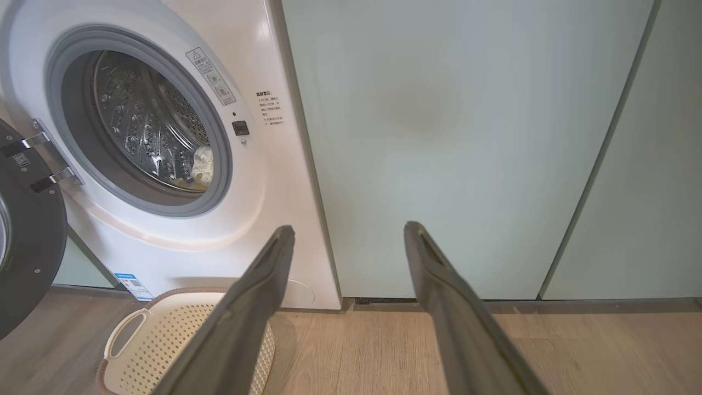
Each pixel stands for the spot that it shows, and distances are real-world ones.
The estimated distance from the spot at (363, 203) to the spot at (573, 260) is 16 in.
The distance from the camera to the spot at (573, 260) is 19 in.
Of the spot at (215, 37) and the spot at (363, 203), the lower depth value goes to the spot at (215, 37).
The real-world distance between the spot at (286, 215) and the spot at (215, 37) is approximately 12 in.
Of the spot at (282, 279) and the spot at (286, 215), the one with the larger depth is the spot at (286, 215).
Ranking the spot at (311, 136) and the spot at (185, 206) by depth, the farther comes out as the spot at (185, 206).
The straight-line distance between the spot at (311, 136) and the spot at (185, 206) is 13 in.
